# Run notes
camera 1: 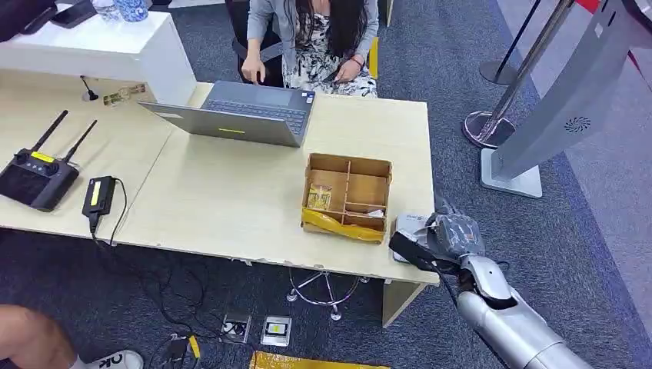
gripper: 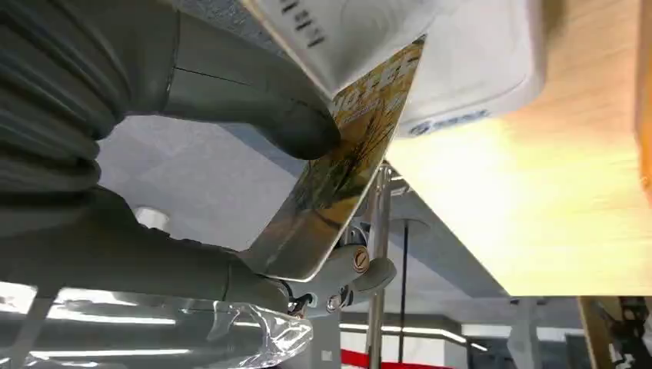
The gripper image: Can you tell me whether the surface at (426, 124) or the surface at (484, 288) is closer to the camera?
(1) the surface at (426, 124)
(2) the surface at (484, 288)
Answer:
1
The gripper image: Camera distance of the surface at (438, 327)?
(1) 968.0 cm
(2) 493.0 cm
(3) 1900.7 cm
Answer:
2
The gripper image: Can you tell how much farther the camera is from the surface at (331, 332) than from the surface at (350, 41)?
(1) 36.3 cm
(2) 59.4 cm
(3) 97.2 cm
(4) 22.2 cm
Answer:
3
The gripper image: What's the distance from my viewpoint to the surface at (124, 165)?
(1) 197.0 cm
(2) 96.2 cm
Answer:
1
